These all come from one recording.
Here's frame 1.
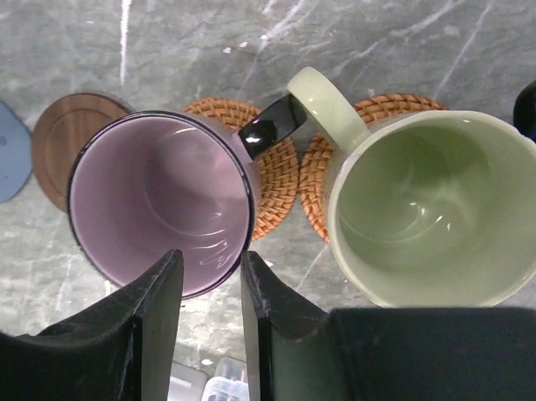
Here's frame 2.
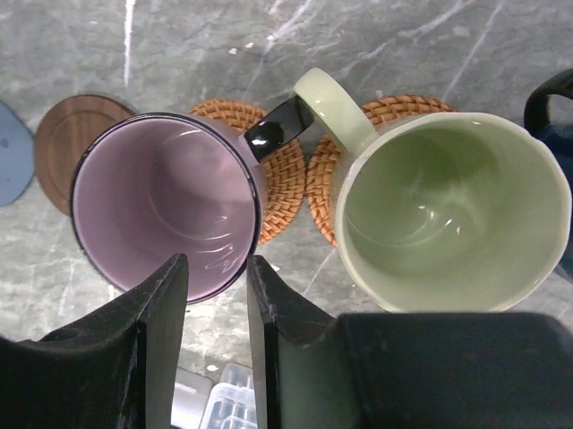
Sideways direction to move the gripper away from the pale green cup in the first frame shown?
left

